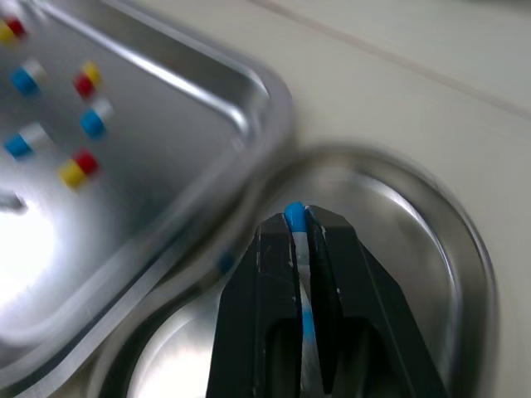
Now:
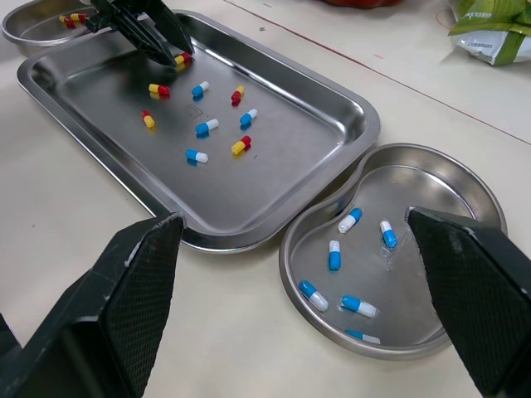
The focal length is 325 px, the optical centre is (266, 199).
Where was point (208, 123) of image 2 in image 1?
[26, 135]
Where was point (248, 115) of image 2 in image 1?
[93, 115]
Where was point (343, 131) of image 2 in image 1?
[244, 124]
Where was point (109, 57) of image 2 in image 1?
out of view
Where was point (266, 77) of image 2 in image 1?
[131, 45]
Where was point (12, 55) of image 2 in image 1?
out of view
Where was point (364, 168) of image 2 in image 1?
[262, 198]
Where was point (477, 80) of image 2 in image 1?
[444, 17]
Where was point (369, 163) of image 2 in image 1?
[272, 187]
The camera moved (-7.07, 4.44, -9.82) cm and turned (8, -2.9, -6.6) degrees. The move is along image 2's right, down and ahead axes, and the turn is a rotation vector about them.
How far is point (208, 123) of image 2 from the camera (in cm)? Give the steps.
Match in image 1: (26, 135)
Lens distortion: small
Corrected for the turn = (26, 135) rotated by (-8, 2.9, 6.6) degrees = (61, 158)
Parallax in x = 61 − 208 = -147 px
Pixels from centre = 61 − 266 = -205 px
Depth = (focal length × move right − pixels from centre × move ahead) / parallax = (325 × (-7.07) − (-205) × (-9.82)) / (-147) = (-2297.75 − 2013.1) / (-147) = -4310.85 / (-147) = 29.3 cm
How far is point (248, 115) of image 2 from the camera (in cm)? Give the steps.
Match in image 1: (93, 115)
Lens distortion: small
Corrected for the turn = (93, 115) rotated by (-8, 2.9, 6.6) degrees = (126, 146)
Parallax in x = 126 − 248 = -122 px
Pixels from centre = 126 − 266 = -140 px
Depth = (focal length × move right − pixels from centre × move ahead) / parallax = (325 × (-7.07) − (-140) × (-9.82)) / (-122) = (-2297.75 − 1374.8) / (-122) = -3672.55 / (-122) = 30.1 cm
